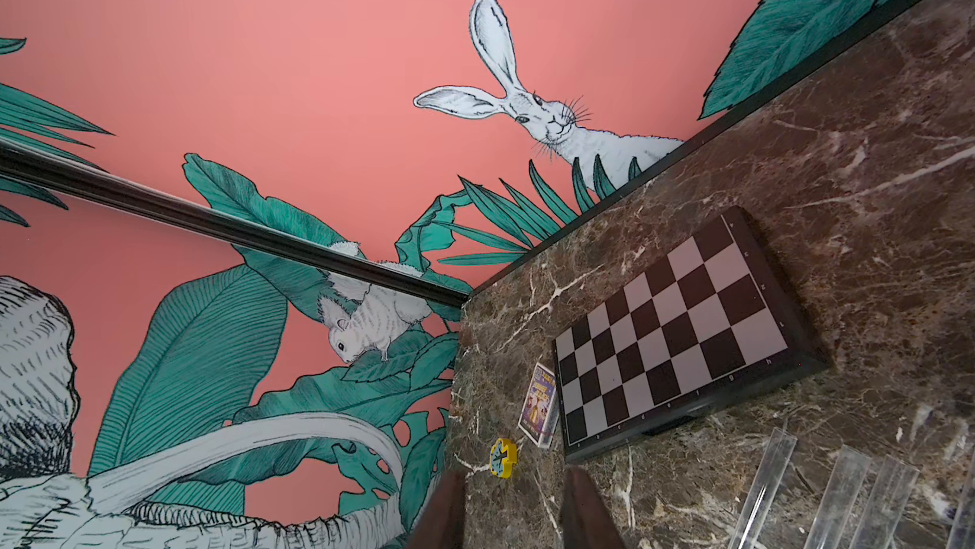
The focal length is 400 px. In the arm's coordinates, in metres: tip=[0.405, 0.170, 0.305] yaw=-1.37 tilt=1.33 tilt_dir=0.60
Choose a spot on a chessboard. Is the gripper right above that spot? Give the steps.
Chessboard: pixel (697, 337)
Spot straight below the gripper: (967, 537)
Error right in the image ≈ -0.102 m
Error up in the image ≈ 0.143 m
Image right, in the arm's axes = (cos(yaw), sin(yaw)) = (cos(-1.37), sin(-1.37)) = (0.199, -0.980)
Image up, in the arm's axes = (-sin(yaw), cos(yaw)) = (0.980, 0.199)
Move = error right * image right + error up * image up = -0.102 * (0.199, -0.980) + 0.143 * (0.980, 0.199) = (0.120, 0.128) m
New position = tip + move = (0.405, 0.170) + (0.120, 0.128) = (0.525, 0.298) m
Length of the move = sqrt(0.120^2 + 0.128^2) = 0.175 m
Lined up (within 0.02 m)? 0.175 >= 0.02, so no
